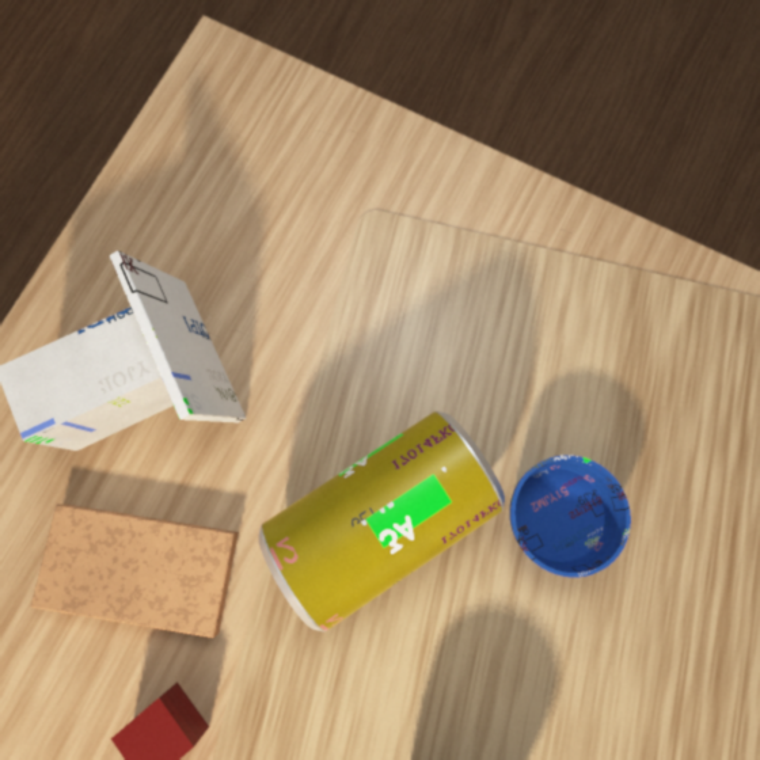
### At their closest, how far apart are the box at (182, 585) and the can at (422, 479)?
2.2 centimeters

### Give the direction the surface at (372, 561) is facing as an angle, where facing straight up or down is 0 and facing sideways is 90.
27 degrees

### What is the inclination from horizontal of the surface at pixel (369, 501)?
19 degrees

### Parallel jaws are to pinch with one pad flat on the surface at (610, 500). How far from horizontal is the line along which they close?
11 degrees

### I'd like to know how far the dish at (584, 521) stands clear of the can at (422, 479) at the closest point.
0.6 centimeters

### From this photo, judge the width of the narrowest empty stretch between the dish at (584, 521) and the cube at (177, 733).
20.1 centimeters

